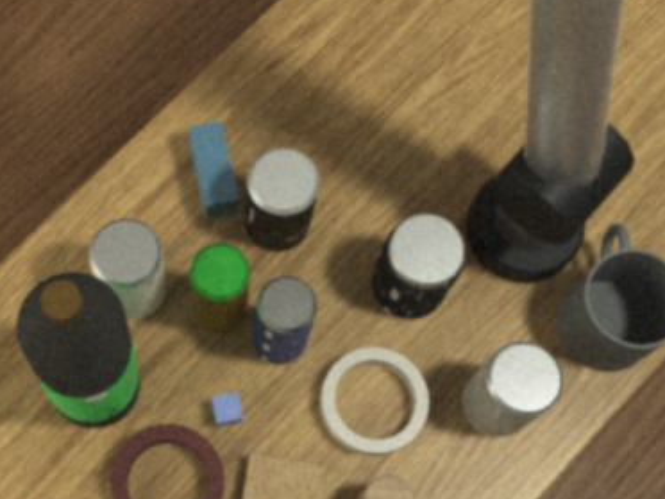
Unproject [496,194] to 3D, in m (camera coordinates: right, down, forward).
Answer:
(0.143, -0.049, 1.196)

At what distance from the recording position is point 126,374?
3.668 feet

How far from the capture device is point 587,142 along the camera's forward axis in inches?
42.72

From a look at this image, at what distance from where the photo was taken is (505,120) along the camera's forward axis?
137.4cm

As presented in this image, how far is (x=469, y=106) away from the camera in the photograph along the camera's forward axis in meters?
1.376

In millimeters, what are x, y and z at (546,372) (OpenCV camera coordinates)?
(182, 106, 1174)

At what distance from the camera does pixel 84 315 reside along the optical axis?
0.985 metres

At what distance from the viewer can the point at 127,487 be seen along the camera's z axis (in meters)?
1.230

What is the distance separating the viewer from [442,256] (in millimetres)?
1200

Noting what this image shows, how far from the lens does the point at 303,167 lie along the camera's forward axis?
121.0 cm
